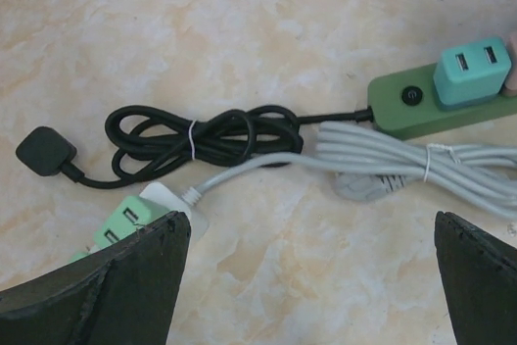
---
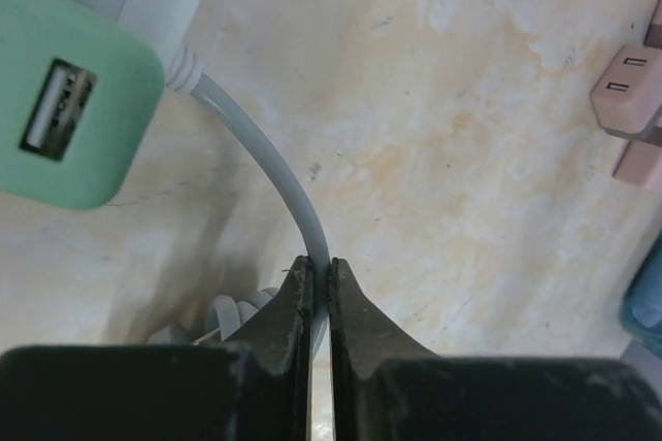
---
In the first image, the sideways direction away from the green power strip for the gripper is left.
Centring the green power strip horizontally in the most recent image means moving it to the right.
